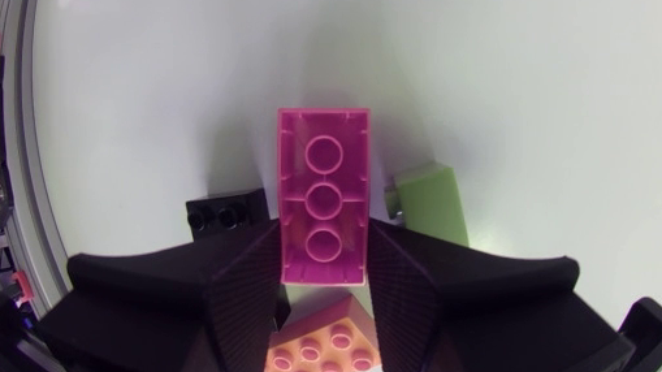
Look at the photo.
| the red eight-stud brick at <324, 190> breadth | 3.2 cm |
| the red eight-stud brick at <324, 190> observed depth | 10.3 cm |
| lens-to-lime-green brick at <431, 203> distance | 9.6 cm |
